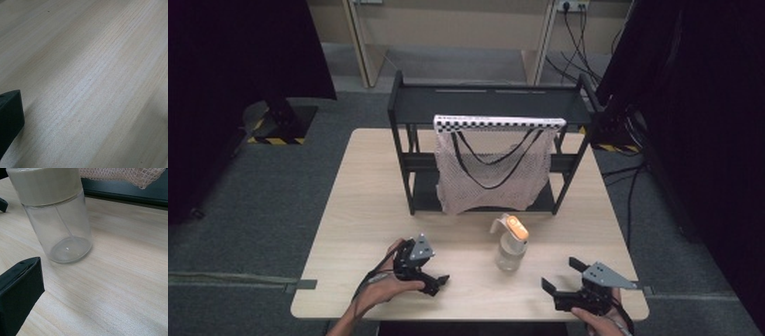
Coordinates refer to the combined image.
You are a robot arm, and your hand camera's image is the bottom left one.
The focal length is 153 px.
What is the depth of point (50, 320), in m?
0.140
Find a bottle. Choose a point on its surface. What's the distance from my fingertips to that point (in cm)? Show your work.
Where the fingertips would meet: pixel (111, 260), depth ≈ 11.2 cm
Bottle: pixel (56, 217), depth ≈ 14.3 cm
Ahead = object depth − fingertip depth = 14.3 − 11.2 = 3.1 cm
Right of the fingertips ≈ -4.9 cm
Down from the fingertips ≈ -3.9 cm
Straight-line distance = √(ahead² + right² + down²) = √(3.1² + (-4.9)² + (-3.9)²) = 7.0 cm
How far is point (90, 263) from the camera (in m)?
0.186
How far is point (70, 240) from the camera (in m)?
0.166
